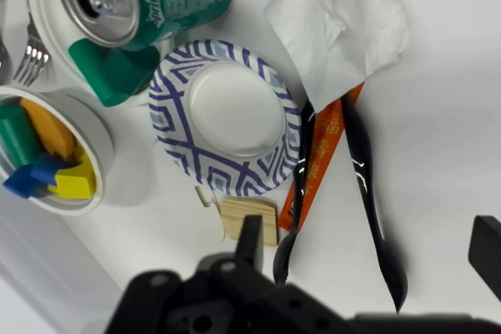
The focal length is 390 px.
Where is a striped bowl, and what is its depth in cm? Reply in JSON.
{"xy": [235, 111], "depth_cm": 37.5}
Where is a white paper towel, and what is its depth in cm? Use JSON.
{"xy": [340, 42], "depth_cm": 31.6}
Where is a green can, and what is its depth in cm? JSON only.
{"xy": [179, 16], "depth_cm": 25.2}
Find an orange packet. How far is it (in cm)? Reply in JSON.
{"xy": [321, 147], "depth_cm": 36.7}
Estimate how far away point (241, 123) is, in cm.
38.1
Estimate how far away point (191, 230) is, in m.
0.49
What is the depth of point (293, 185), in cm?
39.9
